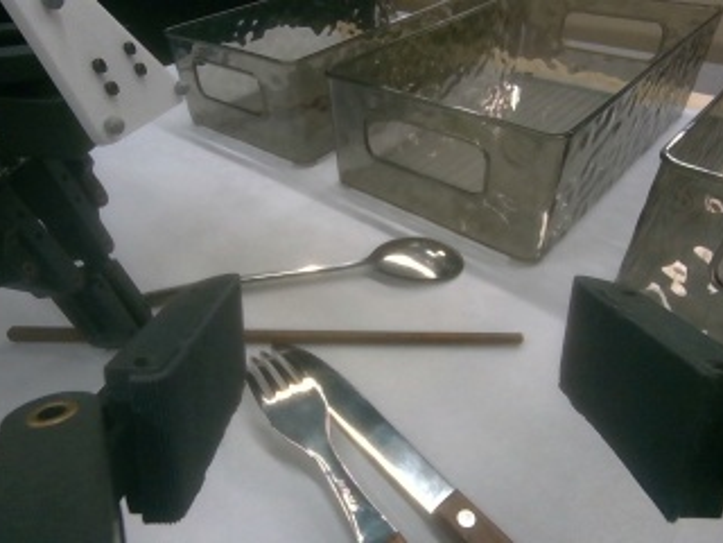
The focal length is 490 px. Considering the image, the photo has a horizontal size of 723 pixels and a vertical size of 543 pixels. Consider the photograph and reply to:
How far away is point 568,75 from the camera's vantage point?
0.45 m

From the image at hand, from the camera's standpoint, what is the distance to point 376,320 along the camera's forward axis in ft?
0.81

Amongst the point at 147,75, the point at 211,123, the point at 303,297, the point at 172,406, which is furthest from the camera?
the point at 211,123

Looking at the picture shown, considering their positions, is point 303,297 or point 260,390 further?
point 303,297

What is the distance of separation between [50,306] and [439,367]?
0.21m

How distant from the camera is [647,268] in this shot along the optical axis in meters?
0.22

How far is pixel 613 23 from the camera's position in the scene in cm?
42.8

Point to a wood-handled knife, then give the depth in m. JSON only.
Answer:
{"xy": [394, 451], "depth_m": 0.191}

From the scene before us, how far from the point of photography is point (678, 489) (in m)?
0.07

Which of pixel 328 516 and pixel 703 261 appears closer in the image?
pixel 328 516

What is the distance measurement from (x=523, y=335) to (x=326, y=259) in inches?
4.59

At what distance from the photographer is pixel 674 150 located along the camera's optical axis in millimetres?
206

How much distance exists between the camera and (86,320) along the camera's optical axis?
0.22 metres

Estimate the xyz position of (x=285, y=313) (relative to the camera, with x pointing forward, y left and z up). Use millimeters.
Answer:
(253, 39, -22)

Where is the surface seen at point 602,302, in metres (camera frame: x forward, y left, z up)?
(0.092, -0.045, -0.006)

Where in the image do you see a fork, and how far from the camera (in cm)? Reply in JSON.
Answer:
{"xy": [303, 421], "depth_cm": 18.9}

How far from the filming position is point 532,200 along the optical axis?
0.24 m

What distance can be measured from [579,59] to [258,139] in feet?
0.97

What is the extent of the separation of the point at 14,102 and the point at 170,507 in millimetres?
140
